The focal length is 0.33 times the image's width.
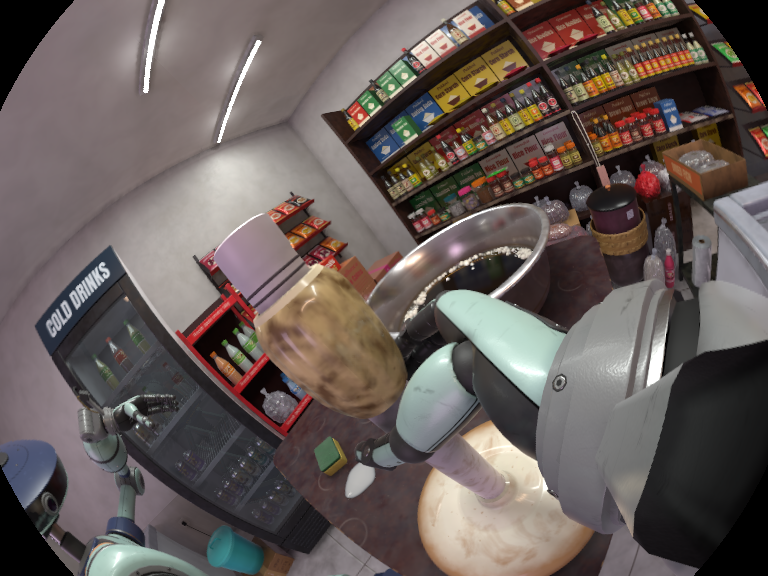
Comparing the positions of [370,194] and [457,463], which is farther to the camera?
[370,194]

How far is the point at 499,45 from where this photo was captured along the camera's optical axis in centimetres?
108.7

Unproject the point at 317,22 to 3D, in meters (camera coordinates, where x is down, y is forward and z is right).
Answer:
(-2.050, 1.146, -0.514)

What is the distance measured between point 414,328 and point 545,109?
1.819 meters

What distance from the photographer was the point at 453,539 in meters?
0.209

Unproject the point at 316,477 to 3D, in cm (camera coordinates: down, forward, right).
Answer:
(48.2, 50.7, -17.2)

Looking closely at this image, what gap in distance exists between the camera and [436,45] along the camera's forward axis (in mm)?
1145

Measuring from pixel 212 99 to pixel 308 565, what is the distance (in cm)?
324.0

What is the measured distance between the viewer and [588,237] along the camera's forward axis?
58.0 centimetres

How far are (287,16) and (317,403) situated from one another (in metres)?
2.301

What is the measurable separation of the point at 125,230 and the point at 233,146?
1.373 meters

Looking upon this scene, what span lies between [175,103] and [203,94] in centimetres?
23.8

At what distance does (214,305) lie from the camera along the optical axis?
1.315m

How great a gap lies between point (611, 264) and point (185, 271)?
297.9 centimetres

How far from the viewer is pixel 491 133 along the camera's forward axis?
1.441m

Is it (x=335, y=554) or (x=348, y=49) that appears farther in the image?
(x=348, y=49)

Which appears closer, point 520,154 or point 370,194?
point 520,154

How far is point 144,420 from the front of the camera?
0.303m

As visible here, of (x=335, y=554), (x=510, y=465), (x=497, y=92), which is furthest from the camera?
(x=497, y=92)

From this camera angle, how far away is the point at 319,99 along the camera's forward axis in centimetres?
217.9

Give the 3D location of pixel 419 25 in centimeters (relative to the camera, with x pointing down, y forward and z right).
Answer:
(-217.2, 128.8, 29.4)

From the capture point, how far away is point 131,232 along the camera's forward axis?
129.4 cm

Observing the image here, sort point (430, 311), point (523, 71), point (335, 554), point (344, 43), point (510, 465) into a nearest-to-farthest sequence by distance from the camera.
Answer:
point (430, 311) → point (510, 465) → point (335, 554) → point (523, 71) → point (344, 43)
